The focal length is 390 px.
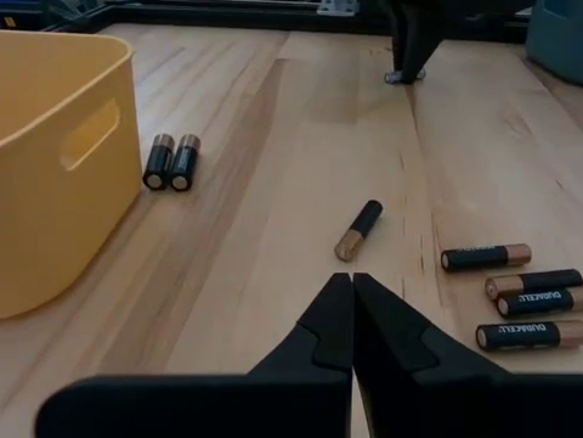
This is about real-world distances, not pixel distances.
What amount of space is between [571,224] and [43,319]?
269 mm

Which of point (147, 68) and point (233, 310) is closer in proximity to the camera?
point (233, 310)

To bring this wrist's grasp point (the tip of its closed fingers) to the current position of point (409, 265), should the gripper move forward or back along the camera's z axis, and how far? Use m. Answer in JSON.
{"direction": "forward", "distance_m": 0.081}

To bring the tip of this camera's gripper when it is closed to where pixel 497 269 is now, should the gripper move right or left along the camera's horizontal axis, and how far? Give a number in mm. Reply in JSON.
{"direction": "right", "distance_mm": 85}

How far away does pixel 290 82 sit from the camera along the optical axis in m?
0.38

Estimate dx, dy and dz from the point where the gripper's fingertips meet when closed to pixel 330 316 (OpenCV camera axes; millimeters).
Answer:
(-8, -1, -33)

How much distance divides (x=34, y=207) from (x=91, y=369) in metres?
0.06

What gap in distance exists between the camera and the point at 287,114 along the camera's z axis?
0.33 meters

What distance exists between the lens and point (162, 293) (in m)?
0.18

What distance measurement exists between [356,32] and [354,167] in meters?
0.33

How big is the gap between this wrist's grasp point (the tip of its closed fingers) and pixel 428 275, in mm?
91

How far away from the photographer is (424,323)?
0.236ft

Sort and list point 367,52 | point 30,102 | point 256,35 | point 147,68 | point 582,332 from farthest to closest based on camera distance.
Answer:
point 256,35
point 367,52
point 147,68
point 30,102
point 582,332

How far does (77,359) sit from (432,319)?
14.4cm

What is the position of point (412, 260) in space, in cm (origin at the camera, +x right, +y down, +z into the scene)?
(6.0, 2.1, 19.2)

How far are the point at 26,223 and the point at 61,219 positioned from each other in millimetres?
16

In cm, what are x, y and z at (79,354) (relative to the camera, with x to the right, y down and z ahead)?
(-8.2, 5.2, 15.5)

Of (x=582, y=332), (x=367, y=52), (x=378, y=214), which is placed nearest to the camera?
(x=582, y=332)

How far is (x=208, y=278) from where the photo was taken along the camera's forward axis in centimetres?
18.6

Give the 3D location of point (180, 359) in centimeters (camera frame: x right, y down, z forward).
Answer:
(-4.2, 5.4, 15.3)

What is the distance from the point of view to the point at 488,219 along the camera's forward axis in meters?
0.22

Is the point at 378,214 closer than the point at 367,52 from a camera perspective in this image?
Yes

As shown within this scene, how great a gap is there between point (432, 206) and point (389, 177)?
0.04 metres

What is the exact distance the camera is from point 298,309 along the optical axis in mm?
171

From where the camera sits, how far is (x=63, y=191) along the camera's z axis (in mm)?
158

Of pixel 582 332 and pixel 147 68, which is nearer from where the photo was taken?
pixel 582 332

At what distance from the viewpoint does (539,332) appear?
0.486ft
